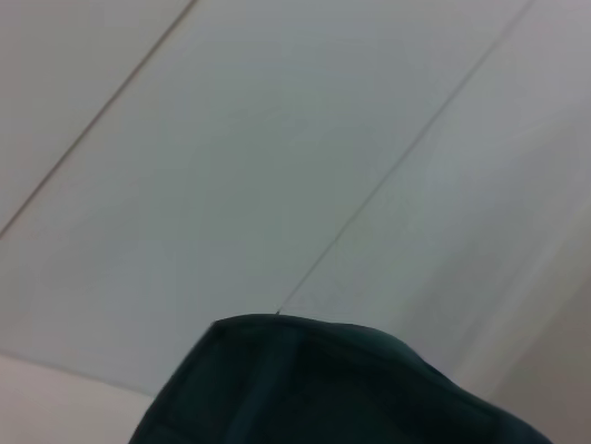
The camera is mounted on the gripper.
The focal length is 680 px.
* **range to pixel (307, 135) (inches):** 25.3
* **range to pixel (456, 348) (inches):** 50.2
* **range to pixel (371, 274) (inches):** 35.0
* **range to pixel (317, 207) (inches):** 28.5
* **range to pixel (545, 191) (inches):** 43.9
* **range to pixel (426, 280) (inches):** 39.9
